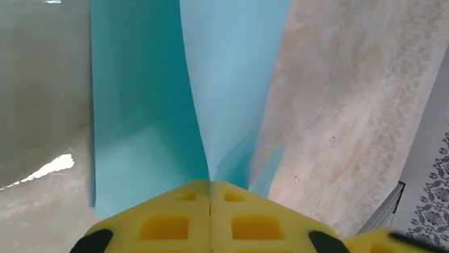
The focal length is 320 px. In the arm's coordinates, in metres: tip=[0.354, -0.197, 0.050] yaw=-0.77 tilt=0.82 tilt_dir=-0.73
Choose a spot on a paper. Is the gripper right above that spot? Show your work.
Paper: at (162, 138)
Where the gripper would land: (139, 146)
Gap right in the picture ≈ 0.010 m
Gap up in the picture ≈ -0.002 m
Picture right, in the arm's axes = (cos(yaw), sin(yaw)) = (cos(-0.77), sin(-0.77)) = (0.718, -0.696)
Picture up, in the arm's axes = (-sin(yaw), cos(yaw)) = (0.696, 0.718)
Move = gap right * picture right + gap up * picture up = 0.010 * (0.718, -0.696) + (-0.002) * (0.696, 0.718) = (0.006, -0.008) m
New position = tip + move = (0.354, -0.197) + (0.006, -0.008) = (0.360, -0.205) m
Distance to move = sqrt(0.006^2 + (-0.008)^2) = 0.010 m
Lined up (within 0.02 m)? 0.010 < 0.02, so yes
